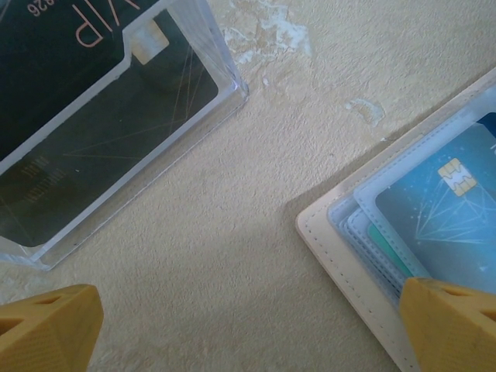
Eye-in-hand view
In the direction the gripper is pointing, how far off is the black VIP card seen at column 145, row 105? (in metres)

0.032 m

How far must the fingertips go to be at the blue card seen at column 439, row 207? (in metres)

0.069 m

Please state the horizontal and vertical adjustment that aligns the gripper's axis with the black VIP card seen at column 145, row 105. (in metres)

left 0.034 m and up 0.052 m

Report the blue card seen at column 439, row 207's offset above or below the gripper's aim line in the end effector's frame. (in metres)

up 0.021 m

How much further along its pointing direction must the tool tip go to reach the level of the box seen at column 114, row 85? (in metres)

0.025 m

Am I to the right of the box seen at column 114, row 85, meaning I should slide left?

yes

